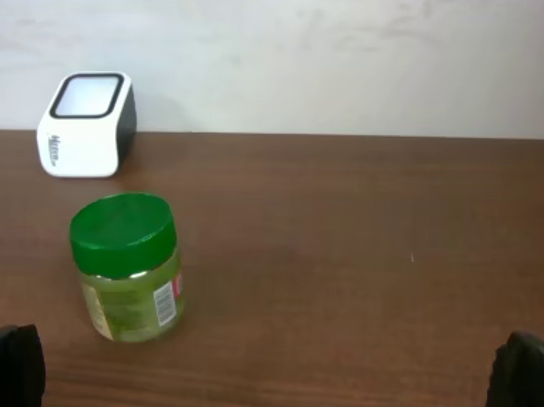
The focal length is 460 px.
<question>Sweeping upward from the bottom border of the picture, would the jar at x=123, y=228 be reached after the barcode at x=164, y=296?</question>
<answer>yes</answer>
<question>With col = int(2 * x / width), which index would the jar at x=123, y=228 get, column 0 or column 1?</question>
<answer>column 0</answer>
